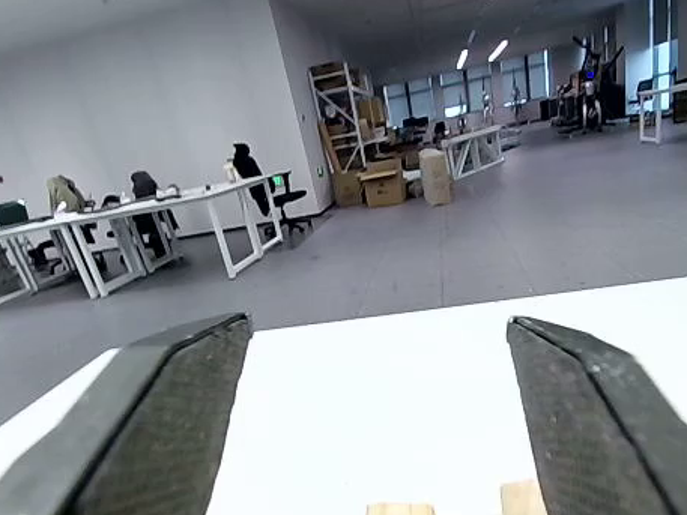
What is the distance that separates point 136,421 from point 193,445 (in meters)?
0.02

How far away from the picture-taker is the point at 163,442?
2.61 inches

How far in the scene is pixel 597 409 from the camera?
0.06m

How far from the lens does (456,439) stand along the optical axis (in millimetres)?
289

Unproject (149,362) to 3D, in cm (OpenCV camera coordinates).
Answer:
(-2.9, 1.6, 7.0)

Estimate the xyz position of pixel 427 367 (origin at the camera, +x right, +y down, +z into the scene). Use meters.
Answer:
(0.074, 0.097, 0.387)

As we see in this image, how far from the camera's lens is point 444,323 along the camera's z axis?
458 mm

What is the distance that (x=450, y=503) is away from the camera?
0.24 m

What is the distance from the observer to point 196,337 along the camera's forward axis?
8.1 centimetres

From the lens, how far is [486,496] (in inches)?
9.35

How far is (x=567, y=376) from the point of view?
2.68 inches

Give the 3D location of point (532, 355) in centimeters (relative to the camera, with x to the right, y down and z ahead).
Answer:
(3.6, 1.9, 8.2)

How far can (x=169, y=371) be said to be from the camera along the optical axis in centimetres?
7.0

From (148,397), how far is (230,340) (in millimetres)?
30

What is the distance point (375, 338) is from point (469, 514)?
24.3 centimetres

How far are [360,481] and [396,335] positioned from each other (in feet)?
0.66

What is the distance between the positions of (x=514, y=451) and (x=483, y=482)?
34mm

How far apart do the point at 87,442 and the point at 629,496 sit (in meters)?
0.07
